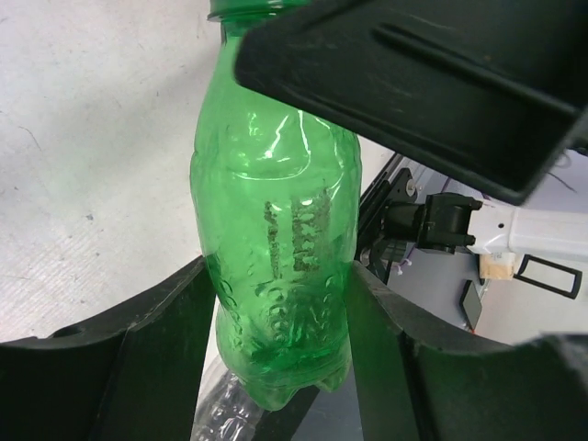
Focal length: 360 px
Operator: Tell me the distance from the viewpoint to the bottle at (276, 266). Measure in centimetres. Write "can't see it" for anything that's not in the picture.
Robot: Approximately 12.2 cm.
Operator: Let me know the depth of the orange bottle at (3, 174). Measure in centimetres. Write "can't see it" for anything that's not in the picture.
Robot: can't see it
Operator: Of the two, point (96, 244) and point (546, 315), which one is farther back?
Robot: Point (546, 315).
